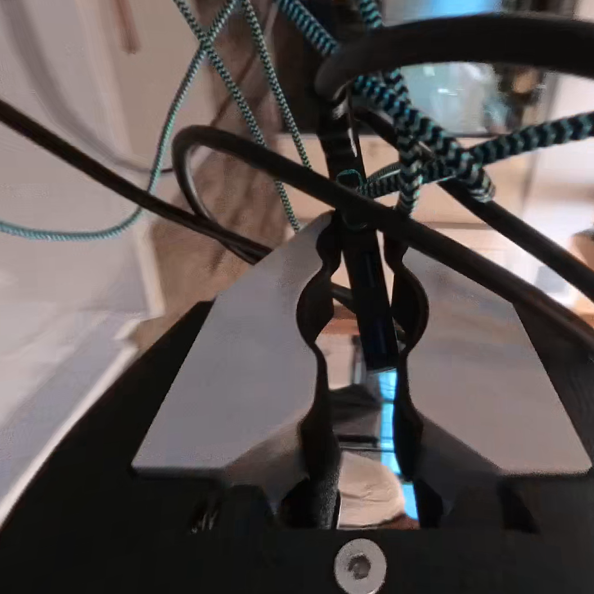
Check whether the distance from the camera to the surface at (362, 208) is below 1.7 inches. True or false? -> False
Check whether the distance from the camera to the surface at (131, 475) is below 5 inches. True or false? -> True
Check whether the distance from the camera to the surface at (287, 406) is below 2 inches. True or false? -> False
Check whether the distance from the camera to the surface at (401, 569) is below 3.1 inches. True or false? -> True
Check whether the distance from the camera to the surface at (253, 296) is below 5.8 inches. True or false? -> True
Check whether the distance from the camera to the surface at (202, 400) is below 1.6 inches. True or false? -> False
